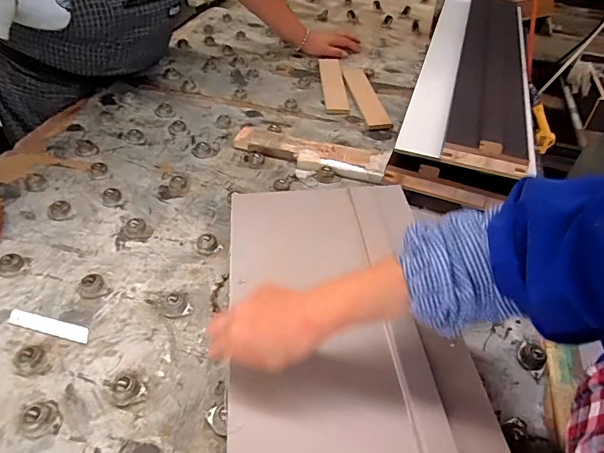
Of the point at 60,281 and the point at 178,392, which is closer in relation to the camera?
the point at 178,392

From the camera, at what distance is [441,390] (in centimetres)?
41.2

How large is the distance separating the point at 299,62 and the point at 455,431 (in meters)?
0.880

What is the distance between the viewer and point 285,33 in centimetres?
103.7

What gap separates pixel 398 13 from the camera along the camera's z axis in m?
1.271

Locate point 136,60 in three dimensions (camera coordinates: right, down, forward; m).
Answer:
(-0.332, -0.337, 0.846)

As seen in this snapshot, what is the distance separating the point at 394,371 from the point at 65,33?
778 mm

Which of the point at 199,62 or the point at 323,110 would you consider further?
the point at 199,62

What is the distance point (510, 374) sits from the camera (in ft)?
1.543

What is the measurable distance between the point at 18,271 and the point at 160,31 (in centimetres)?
53.5

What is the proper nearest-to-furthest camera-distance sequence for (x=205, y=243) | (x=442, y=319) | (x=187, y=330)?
(x=442, y=319), (x=187, y=330), (x=205, y=243)

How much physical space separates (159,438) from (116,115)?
619 millimetres

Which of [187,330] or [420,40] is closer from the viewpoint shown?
[187,330]

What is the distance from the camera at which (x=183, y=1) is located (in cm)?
83.7

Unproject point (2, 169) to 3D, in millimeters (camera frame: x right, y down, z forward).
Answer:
(-494, -96, 718)

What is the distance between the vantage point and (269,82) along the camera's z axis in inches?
37.16

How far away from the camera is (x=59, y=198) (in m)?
0.663

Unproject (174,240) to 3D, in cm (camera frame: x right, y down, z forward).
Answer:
(-18.0, 1.9, 60.8)

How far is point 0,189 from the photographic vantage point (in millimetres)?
677

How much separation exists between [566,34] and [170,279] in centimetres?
231.0

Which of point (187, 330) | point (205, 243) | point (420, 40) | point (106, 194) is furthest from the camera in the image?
point (420, 40)

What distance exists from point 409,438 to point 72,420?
13.17 inches

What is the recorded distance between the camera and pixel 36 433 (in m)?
0.433
